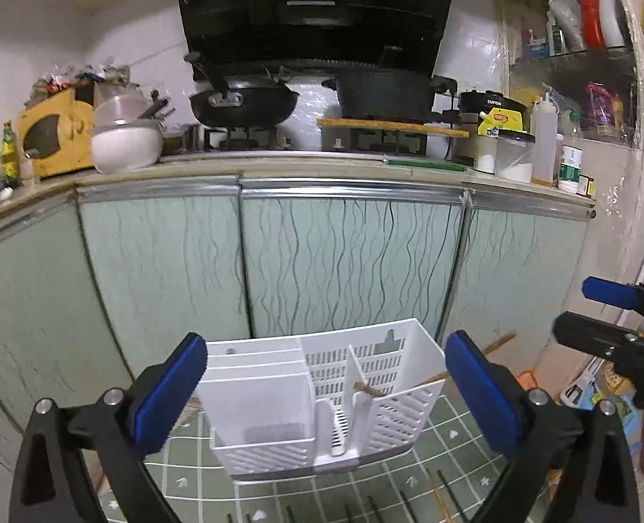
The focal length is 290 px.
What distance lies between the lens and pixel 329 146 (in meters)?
1.038

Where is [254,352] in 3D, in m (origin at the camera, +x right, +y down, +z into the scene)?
(-0.066, 0.089, 0.269)

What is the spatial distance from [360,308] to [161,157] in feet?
1.966

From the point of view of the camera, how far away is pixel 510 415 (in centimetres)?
6.0

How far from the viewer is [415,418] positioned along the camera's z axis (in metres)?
0.276

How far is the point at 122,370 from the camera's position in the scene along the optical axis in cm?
71.7

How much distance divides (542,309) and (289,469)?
75.2 cm

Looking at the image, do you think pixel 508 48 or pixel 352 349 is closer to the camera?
pixel 352 349

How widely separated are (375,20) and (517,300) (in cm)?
93.9

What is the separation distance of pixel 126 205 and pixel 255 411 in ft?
1.769

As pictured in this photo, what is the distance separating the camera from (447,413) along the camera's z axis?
0.387 m

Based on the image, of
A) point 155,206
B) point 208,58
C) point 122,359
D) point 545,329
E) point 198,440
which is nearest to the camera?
point 198,440

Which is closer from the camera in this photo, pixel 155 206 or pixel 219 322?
pixel 155 206

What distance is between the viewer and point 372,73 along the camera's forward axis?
2.075ft

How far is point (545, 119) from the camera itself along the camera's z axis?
508mm

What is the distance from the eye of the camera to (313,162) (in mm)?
521

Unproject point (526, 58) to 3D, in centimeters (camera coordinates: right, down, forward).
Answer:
(79.6, -78.8, 70.8)

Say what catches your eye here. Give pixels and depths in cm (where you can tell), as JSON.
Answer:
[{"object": "white plastic slotted utensil caddy", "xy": [325, 397]}, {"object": "pale wavy-lined cabinet doors", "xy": [334, 256], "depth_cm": 58.1}]
